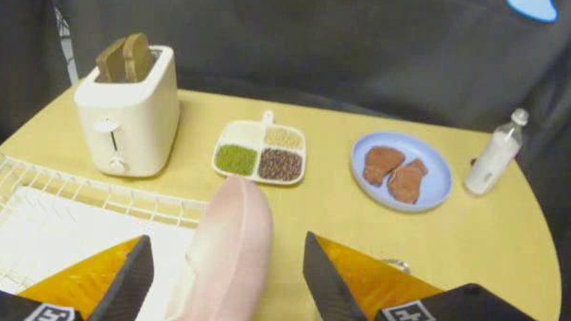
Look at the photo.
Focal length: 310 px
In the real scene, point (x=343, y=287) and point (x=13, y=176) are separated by 58.7 cm, point to point.
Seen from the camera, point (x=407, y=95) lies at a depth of 75.0 cm.
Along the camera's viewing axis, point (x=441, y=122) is 77.8 cm out.
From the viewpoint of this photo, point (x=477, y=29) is 58.5 cm away.
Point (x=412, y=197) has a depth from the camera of 49.9 cm.
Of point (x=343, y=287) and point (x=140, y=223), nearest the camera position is point (x=343, y=287).
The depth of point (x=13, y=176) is 40.2 cm.
